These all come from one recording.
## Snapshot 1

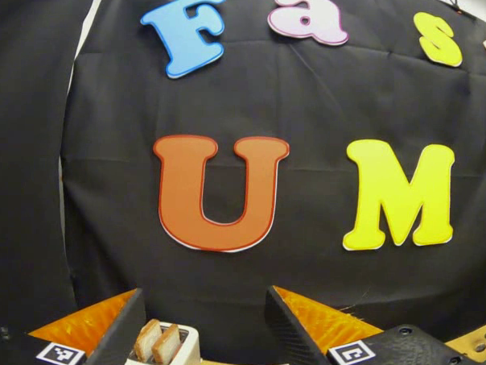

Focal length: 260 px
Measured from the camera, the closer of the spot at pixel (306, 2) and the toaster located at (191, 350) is the toaster located at (191, 350).
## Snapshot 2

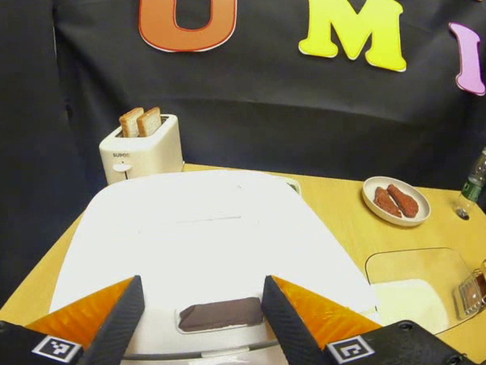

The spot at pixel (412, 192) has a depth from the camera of 590 mm.
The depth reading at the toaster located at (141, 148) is 414 mm.
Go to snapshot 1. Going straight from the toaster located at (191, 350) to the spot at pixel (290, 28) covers 856 mm.
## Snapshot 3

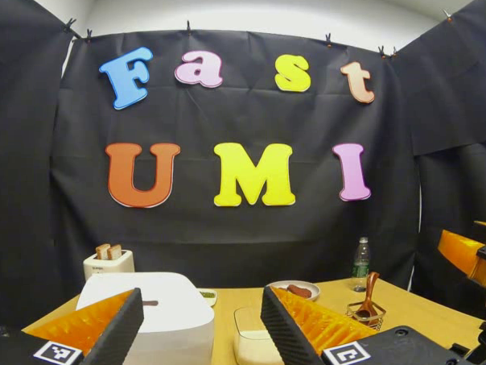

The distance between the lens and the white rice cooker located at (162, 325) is 297 mm.
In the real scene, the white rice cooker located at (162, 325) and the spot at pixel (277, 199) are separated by 800 mm, point to point.
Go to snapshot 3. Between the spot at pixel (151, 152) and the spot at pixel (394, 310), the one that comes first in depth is the spot at pixel (394, 310).
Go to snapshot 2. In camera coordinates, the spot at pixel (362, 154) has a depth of 733 mm.
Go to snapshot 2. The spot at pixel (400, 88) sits 605 mm from the camera.
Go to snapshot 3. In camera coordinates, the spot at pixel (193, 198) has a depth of 993 mm.
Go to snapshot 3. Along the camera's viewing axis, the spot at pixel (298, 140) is 1070 mm out.
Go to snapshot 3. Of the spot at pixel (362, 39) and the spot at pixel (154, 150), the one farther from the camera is the spot at pixel (362, 39).
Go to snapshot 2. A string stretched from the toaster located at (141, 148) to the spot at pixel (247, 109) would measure 351 mm.
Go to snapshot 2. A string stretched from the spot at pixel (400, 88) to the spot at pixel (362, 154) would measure 268 mm.
